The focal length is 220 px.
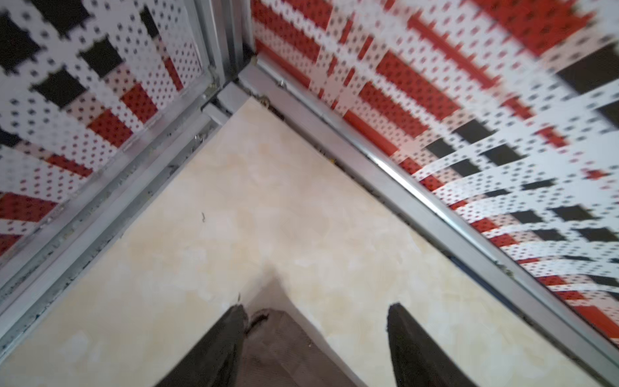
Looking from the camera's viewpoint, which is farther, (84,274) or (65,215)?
(65,215)

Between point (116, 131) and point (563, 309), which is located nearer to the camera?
point (116, 131)

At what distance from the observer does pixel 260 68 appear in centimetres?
23.4

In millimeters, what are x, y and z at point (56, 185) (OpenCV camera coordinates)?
(-202, -6, 183)

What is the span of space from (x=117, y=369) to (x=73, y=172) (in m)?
0.147

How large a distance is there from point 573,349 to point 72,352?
472 millimetres

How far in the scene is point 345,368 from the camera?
17.7 cm

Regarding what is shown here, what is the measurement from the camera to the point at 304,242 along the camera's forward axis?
189 millimetres

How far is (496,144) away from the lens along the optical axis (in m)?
0.171

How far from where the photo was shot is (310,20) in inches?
6.78

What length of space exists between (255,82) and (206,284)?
181mm

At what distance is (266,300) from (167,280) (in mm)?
72

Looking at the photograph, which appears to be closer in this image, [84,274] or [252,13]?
[84,274]

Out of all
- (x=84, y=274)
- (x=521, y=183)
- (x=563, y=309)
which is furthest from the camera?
(x=563, y=309)

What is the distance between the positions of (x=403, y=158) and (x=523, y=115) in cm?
10.7

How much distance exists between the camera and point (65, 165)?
17.8 centimetres

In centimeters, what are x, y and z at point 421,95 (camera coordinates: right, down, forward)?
(8.9, -7.2, 17.2)

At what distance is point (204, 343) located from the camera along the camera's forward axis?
0.073 m

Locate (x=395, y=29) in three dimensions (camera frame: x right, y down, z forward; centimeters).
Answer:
(5.7, -10.1, 14.5)

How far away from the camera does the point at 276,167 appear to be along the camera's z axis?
19.6 cm

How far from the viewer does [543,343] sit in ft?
0.736

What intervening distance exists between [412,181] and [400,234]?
0.226 ft

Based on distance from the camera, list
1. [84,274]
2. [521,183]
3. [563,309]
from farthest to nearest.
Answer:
[563,309]
[521,183]
[84,274]
